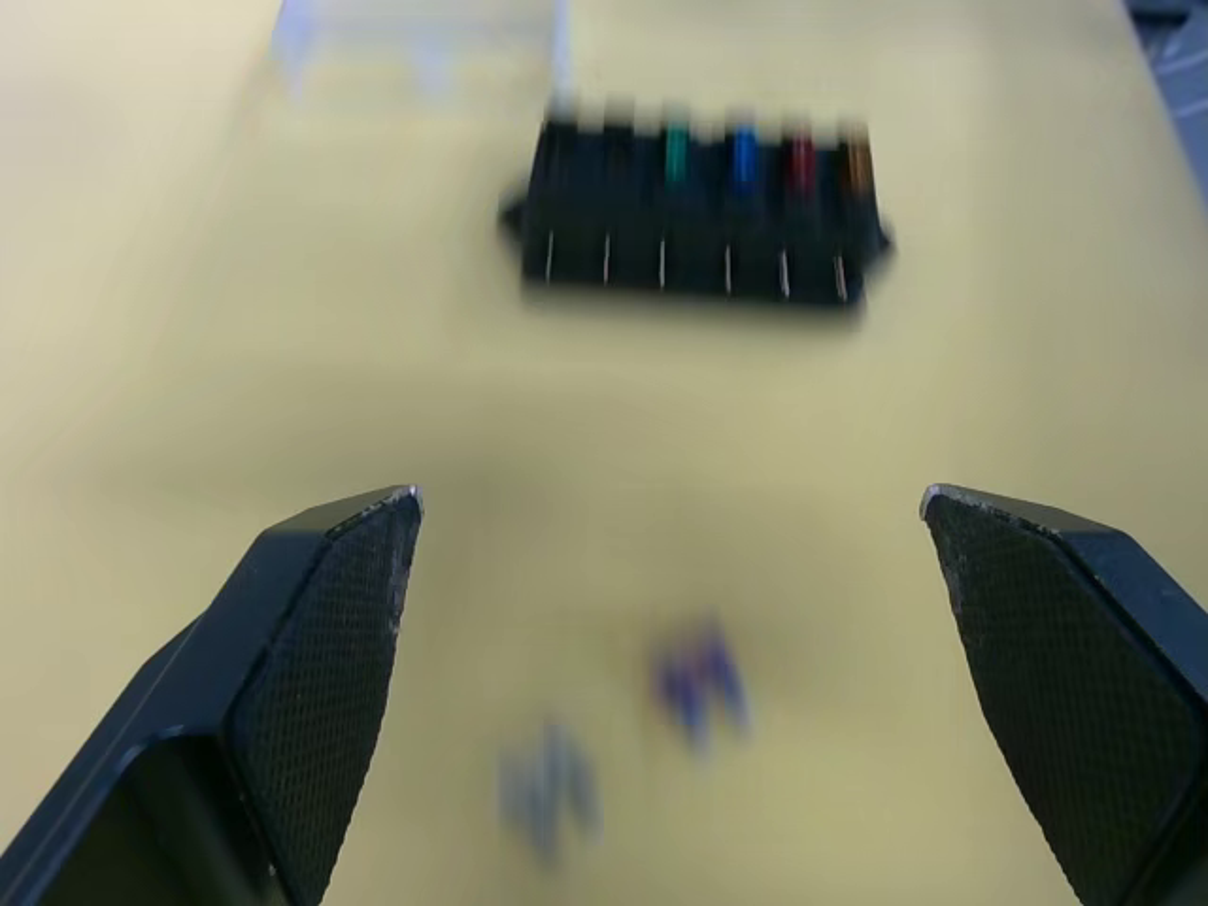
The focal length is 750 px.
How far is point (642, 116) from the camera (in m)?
0.241
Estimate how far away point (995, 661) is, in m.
0.084
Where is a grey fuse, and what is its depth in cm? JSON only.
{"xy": [550, 791], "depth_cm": 13.4}
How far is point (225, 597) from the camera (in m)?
0.067
